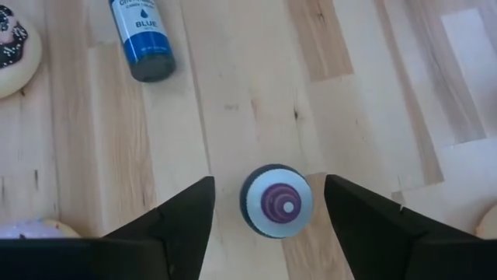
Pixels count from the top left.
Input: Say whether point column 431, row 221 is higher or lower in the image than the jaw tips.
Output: lower
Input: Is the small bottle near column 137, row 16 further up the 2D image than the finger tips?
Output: yes
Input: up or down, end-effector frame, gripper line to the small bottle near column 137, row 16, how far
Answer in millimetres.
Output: up by 80
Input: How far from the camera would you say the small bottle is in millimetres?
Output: 186
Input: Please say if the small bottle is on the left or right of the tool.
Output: left
